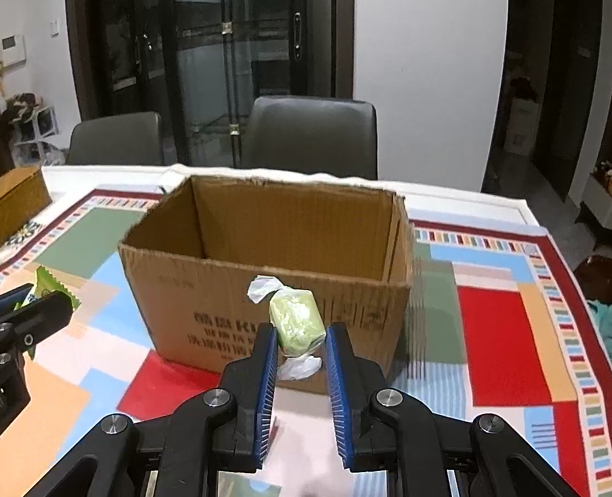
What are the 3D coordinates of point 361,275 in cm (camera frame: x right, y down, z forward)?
(6.4, 3.1, 38.9)

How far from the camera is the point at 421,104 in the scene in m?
1.198

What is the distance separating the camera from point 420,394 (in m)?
0.299

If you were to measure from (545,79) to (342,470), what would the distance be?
143.93 inches

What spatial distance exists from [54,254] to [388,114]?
122.2 centimetres

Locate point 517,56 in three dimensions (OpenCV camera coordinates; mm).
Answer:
(2241, -2000, 2667)

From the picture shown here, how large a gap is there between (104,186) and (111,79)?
1513 millimetres

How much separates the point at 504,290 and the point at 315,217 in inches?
11.31

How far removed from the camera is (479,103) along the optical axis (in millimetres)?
1129

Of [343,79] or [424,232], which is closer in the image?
[424,232]

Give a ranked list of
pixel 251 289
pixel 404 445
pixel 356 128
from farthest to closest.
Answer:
pixel 356 128
pixel 251 289
pixel 404 445

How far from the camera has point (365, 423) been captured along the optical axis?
7.3 cm

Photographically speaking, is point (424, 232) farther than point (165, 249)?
Yes

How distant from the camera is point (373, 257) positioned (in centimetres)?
37.1

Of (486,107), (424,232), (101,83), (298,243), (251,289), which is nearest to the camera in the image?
(251,289)

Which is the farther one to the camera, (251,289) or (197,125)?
(197,125)

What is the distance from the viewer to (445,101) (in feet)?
3.818

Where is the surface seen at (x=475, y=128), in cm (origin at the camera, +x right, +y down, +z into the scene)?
(68.3, -47.9, 119.2)

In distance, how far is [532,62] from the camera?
2517 mm

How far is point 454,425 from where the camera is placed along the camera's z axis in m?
0.072

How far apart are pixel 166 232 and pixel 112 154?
720mm

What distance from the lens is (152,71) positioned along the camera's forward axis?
151.3 cm

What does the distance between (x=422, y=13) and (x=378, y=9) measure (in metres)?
0.168
